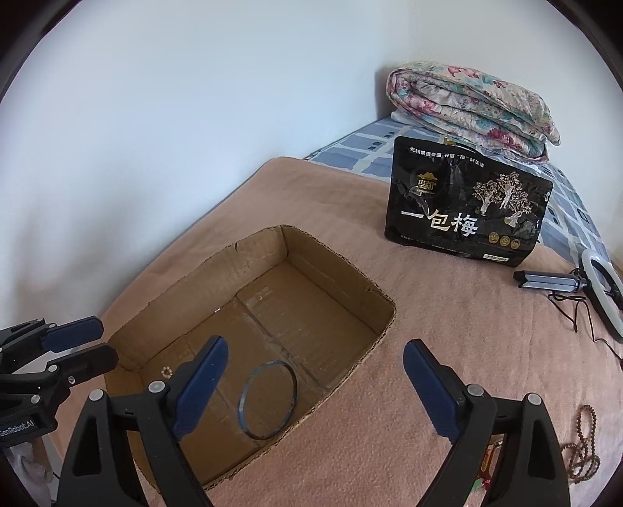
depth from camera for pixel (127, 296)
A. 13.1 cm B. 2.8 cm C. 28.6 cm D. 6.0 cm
C.

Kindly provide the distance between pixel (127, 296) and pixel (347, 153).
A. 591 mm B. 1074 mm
A.

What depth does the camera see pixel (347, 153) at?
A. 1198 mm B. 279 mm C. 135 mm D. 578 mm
D.

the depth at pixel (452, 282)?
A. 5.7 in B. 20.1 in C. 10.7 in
C.

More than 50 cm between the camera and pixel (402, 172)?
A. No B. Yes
A.

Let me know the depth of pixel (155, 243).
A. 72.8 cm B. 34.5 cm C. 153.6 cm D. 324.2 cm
B.

